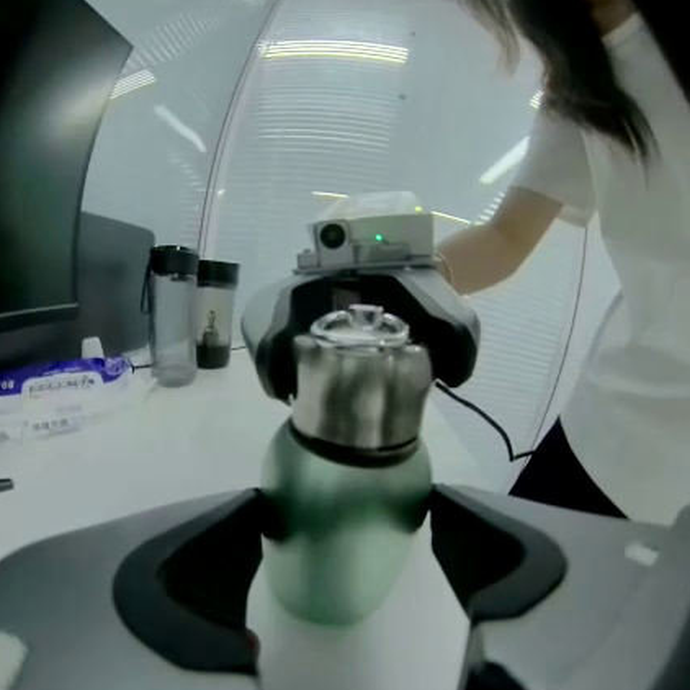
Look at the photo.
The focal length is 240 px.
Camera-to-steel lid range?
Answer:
7.4 centimetres
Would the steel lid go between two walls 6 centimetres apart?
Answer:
Yes
